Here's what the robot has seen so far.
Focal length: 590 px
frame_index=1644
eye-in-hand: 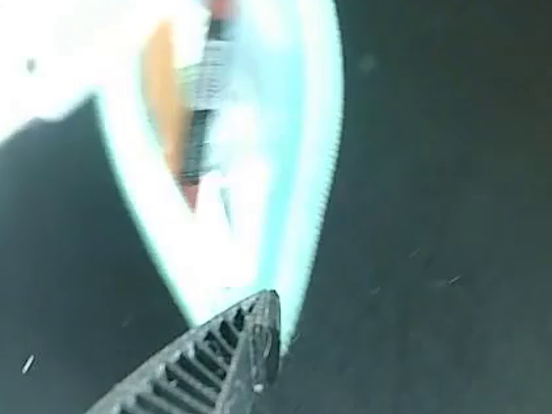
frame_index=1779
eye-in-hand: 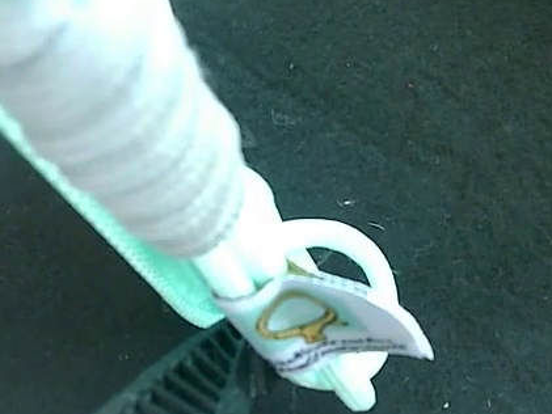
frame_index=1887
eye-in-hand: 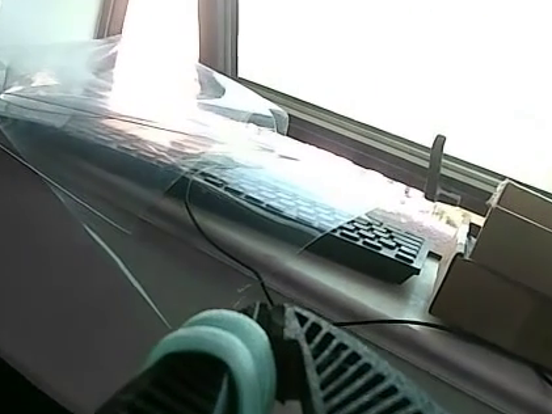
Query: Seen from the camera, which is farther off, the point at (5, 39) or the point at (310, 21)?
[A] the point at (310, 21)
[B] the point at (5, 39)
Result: A
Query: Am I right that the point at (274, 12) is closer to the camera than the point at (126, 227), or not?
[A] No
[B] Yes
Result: A
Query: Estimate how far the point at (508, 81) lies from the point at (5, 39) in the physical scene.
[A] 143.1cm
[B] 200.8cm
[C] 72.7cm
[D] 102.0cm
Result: C
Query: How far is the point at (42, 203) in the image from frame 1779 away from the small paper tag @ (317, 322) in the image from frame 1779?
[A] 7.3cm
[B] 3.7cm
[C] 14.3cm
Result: C
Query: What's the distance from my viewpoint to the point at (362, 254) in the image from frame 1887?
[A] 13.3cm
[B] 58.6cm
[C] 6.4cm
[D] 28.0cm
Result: B
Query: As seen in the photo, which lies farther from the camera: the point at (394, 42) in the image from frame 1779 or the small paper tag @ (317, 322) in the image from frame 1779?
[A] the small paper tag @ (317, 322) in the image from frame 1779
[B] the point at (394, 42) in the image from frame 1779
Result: B
